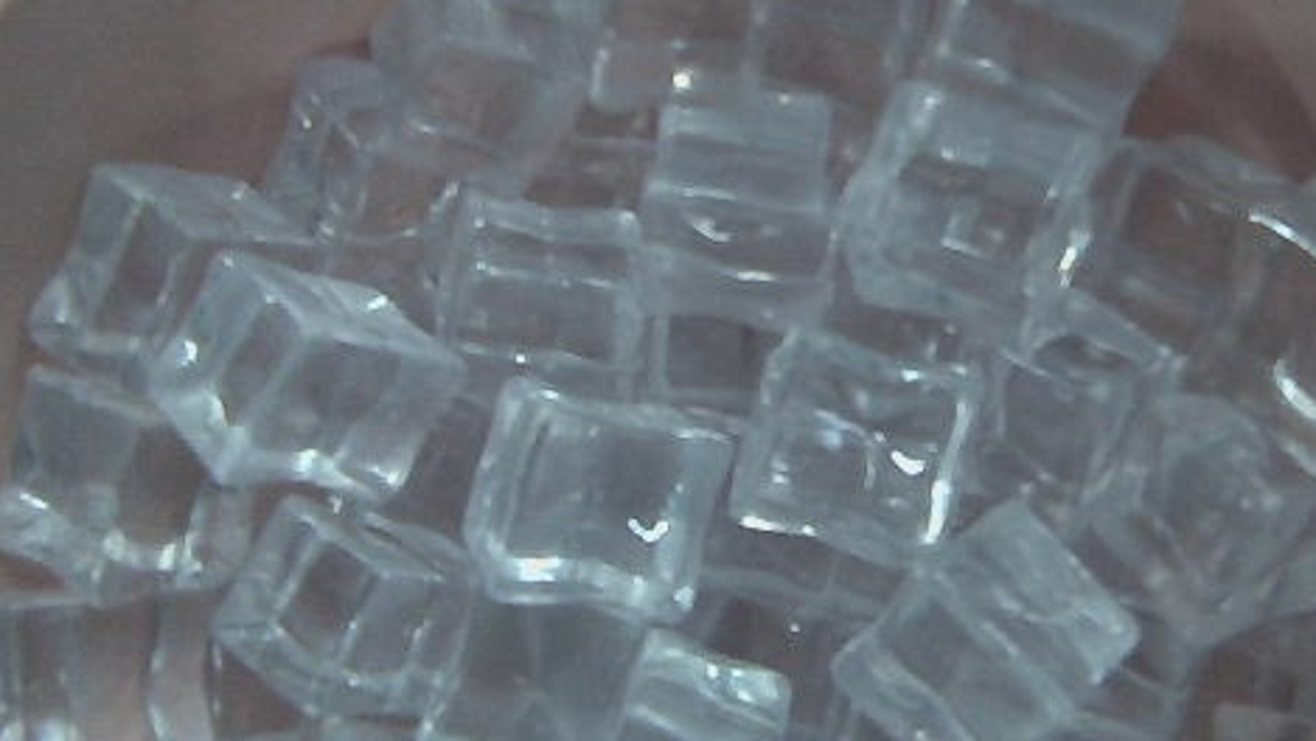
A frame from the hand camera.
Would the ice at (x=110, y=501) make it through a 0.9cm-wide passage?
no

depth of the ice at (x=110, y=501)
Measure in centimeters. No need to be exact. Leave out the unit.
15

